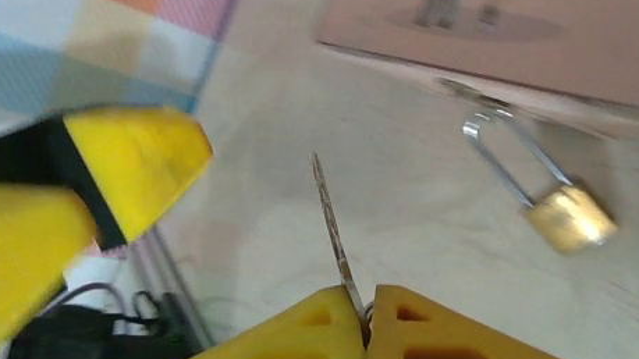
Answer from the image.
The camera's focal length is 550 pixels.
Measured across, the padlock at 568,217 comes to 2.5 cm.
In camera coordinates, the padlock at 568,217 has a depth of 23.1 cm.
